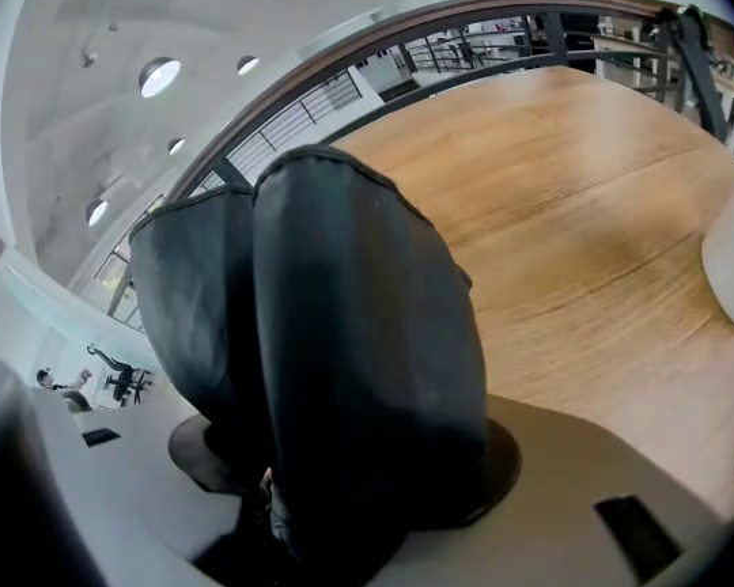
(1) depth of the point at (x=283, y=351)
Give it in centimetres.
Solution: 9.4 cm
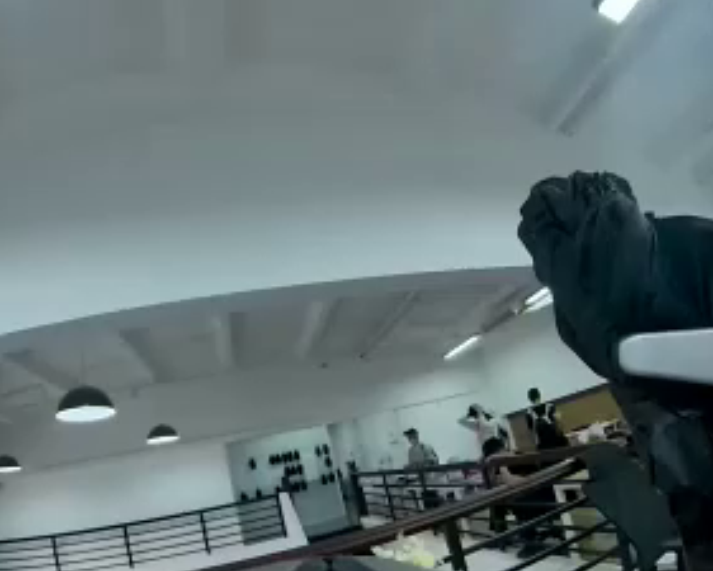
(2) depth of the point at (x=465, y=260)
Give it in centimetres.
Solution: 237.4 cm
